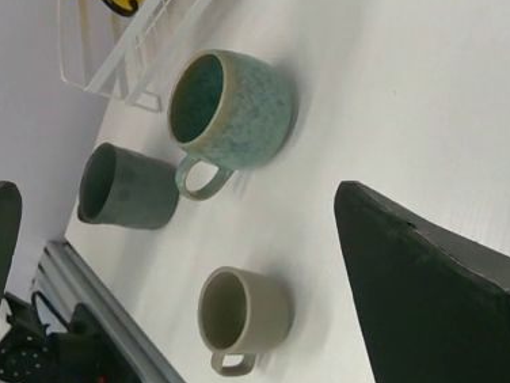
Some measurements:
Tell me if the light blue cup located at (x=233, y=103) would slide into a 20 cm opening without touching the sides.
Yes
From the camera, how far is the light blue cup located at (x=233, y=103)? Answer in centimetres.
44.6 cm
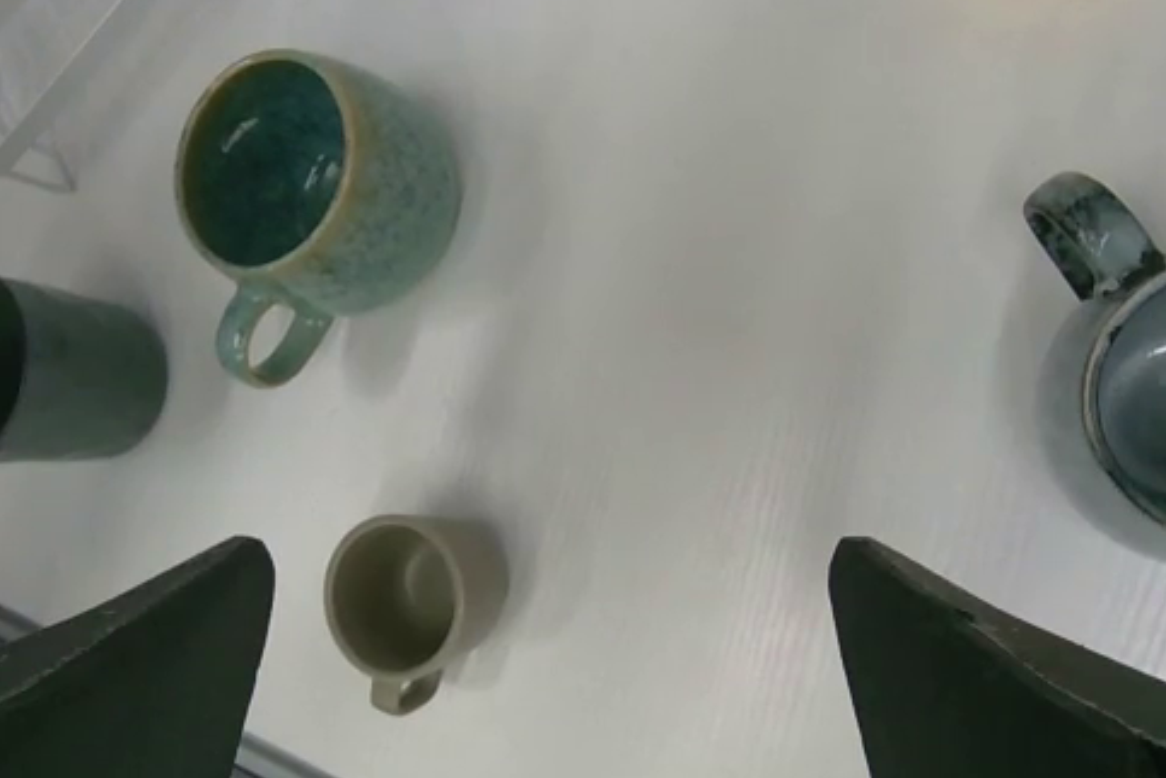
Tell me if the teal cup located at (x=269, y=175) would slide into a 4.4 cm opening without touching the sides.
No
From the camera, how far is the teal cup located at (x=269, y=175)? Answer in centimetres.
43.5 cm
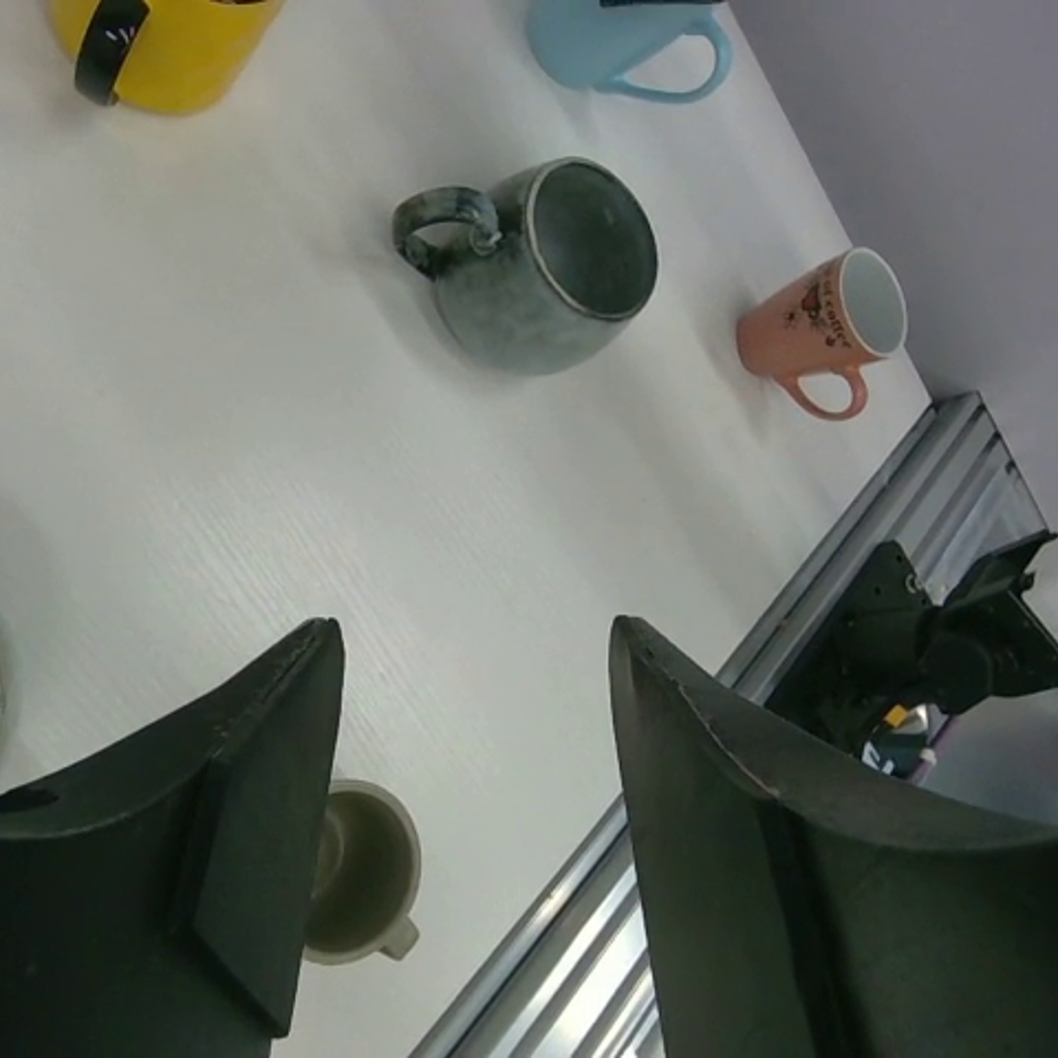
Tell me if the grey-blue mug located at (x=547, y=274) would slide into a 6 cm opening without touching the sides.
No
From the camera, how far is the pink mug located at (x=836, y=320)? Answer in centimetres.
50.8 cm
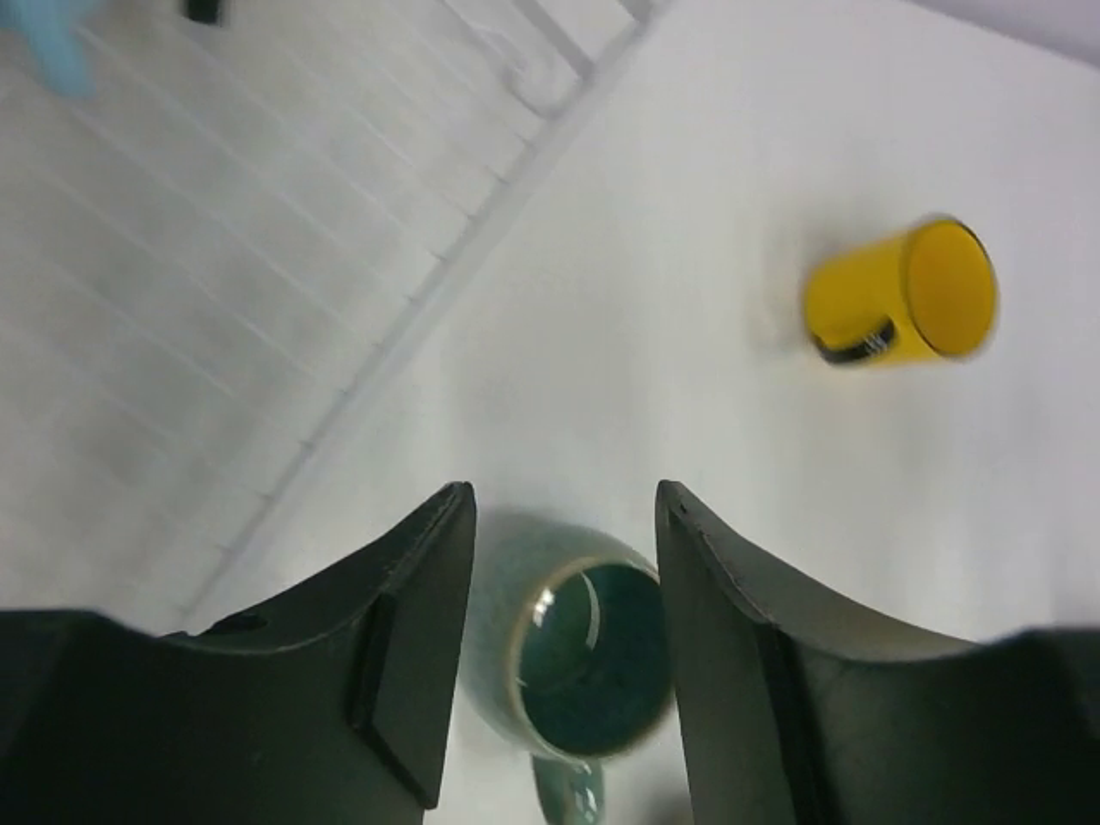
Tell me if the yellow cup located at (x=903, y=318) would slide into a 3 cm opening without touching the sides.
No
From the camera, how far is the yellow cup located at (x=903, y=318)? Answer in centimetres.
39.2 cm
